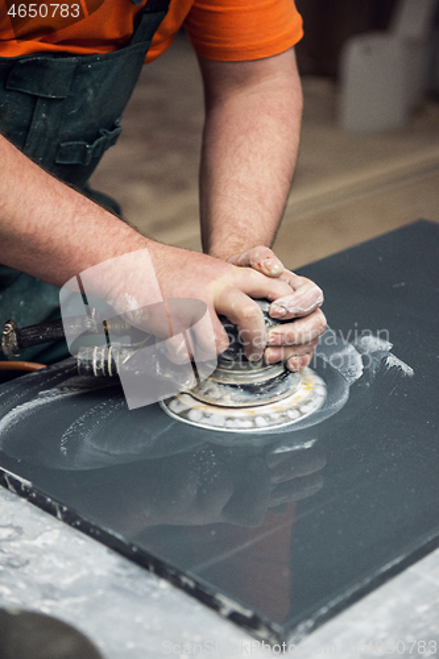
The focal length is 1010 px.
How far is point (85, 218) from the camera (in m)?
0.91
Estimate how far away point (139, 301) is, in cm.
90.2
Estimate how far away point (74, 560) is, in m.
0.77
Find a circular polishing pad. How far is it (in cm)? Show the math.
Location: (253, 414)
Opposite edges: (166, 413), (324, 398)
Apparent span = √((324 − 166)² + (413 − 398)²) = 159 px
Physical span ≈ 14.5 cm
Depth = focal length × physical span / apparent span = 1010 × 14.5 / 159 = 92.1 cm
